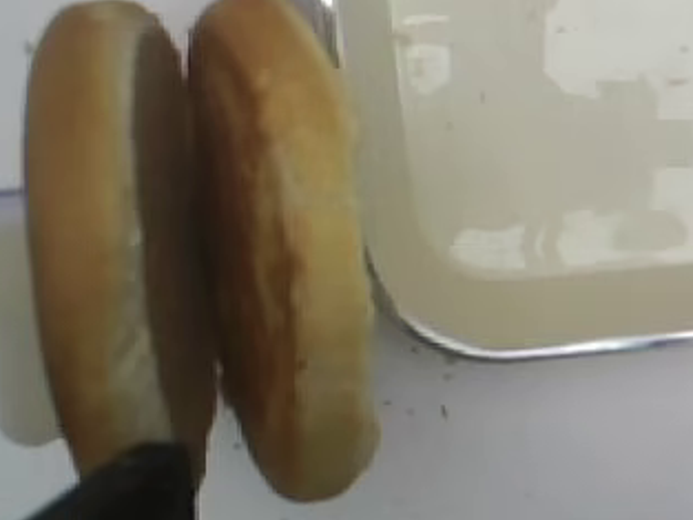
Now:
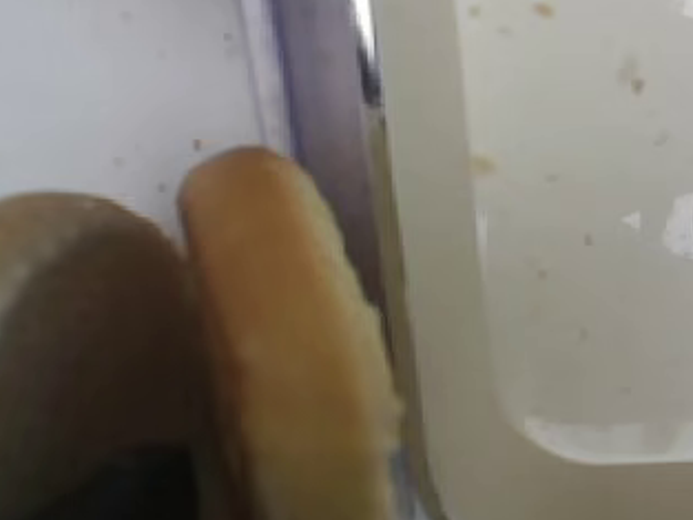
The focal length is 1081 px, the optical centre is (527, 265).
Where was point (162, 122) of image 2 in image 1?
[163, 12]
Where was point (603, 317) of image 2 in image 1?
[496, 157]
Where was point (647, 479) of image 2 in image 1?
[536, 286]
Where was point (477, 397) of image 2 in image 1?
[403, 223]
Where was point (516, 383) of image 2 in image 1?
[433, 214]
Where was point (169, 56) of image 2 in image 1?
out of view
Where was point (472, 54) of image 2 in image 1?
out of view
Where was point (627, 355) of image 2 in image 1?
[516, 187]
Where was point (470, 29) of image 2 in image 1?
out of view
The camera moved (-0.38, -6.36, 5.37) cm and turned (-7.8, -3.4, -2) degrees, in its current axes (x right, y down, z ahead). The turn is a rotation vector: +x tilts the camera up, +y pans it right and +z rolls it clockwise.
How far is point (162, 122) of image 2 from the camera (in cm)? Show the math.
Same point in image 1: (163, 12)
Lens distortion: small
Without the rotation = (163, 12) rotated by (7.8, 3.4, 2) degrees = (231, -155)
Disparity in y = -155 - 122 = -277 px
Pixels from centre = -155 - 265 = -420 px
Depth = (focal length * move down - pixels from centre * move ahead) / disparity = (1081 * (-6.36) - (-420) * 5.37) / (-277) = (-6875.16 - (-2255.4)) / (-277) = -4619.76 / (-277) = 16.7 cm
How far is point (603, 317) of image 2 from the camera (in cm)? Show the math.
Same point in image 1: (496, 157)
Lens distortion: small
Without the rotation = (496, 157) rotated by (7.8, 3.4, 2) degrees = (567, 5)
Disparity in y = 5 - 317 = -312 px
Pixels from centre = 5 - 265 = -260 px
Depth = (focal length * move down - pixels from centre * move ahead) / disparity = (1081 * (-6.36) - (-260) * 5.37) / (-312) = (-6875.16 - (-1396.2)) / (-312) = -5478.96 / (-312) = 17.6 cm
